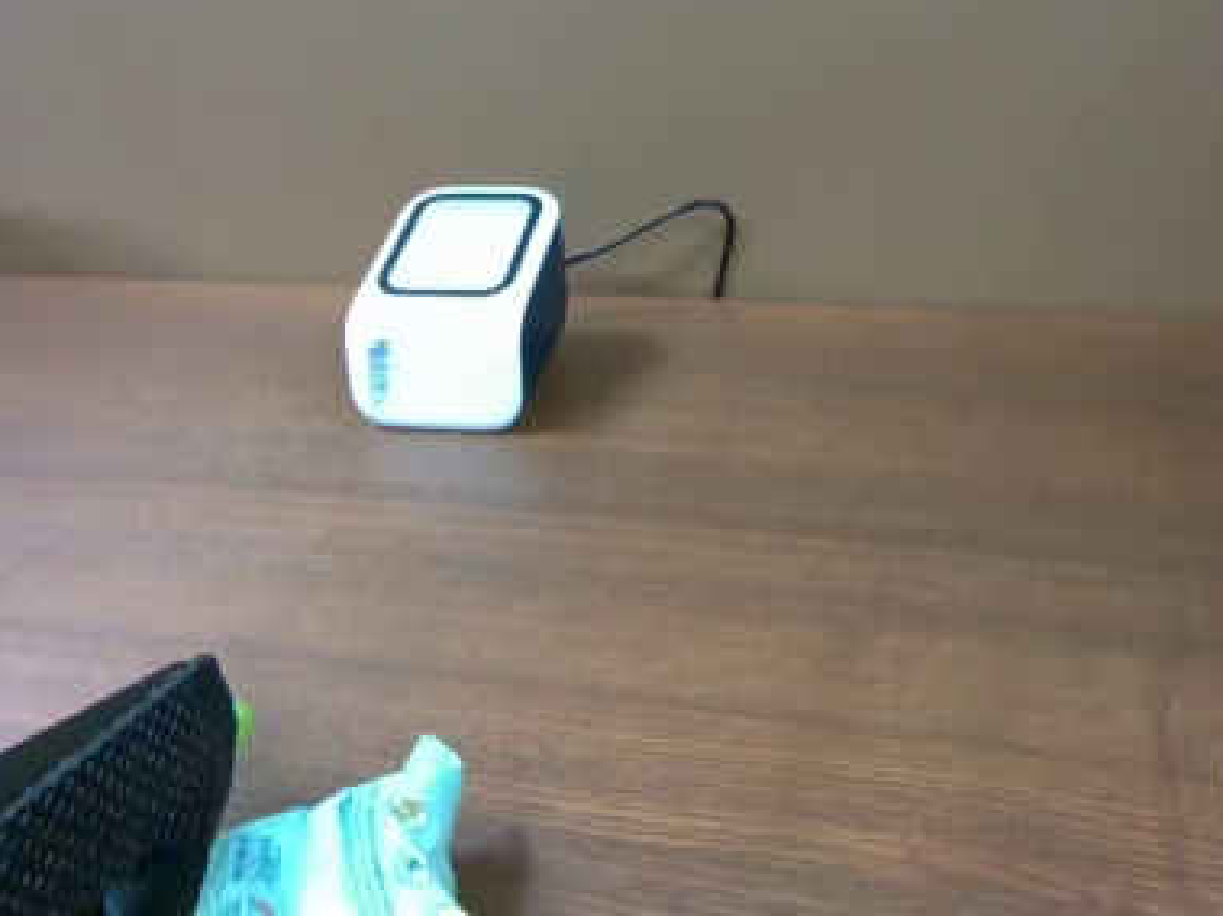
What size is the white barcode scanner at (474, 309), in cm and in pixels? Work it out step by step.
Actual size ≈ 10.4 cm
Endpoints: (350, 309), (563, 309)
Size in pixels = 563 - 350 = 213 px
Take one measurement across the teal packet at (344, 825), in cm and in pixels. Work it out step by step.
Actual size ≈ 5.5 cm
Endpoints: (240, 825), (453, 825)
Size in pixels = 453 - 240 = 213 px
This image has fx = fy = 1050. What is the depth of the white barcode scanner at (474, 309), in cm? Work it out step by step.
Depth = focal length × actual size / size in pixels = 1050 × 10.4 / 213 = 51.3 cm
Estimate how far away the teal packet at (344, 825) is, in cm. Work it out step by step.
Depth = focal length × actual size / size in pixels = 1050 × 5.5 / 213 = 27.1 cm
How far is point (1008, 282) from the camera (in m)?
0.611
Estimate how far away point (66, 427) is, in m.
0.532
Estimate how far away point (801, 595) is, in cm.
39.2
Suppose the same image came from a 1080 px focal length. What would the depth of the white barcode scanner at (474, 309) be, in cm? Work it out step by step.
Depth = focal length × actual size / size in pixels = 1080 × 10.4 / 213 = 52.7 cm
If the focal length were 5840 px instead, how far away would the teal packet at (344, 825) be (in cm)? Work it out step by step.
Depth = focal length × actual size / size in pixels = 5840 × 5.5 / 213 = 150.8 cm
